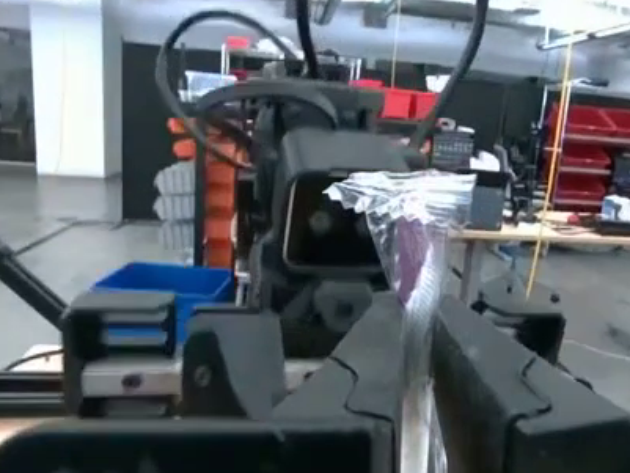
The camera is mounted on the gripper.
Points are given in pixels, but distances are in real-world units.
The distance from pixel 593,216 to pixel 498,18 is 2.83 m.
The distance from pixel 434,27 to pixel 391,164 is 5.09 m.
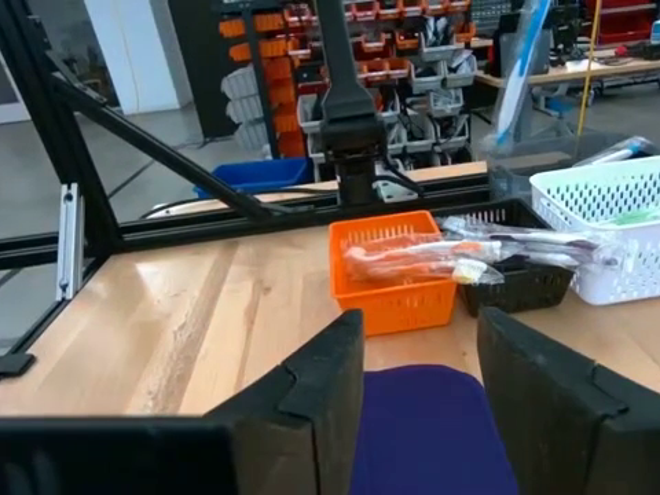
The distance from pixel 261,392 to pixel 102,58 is 5.90 m.
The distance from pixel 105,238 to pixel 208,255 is 0.15 m.
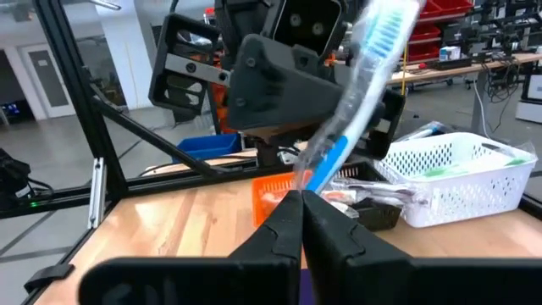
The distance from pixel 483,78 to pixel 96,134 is 3.11 m.
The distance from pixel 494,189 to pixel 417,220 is 0.11 m.
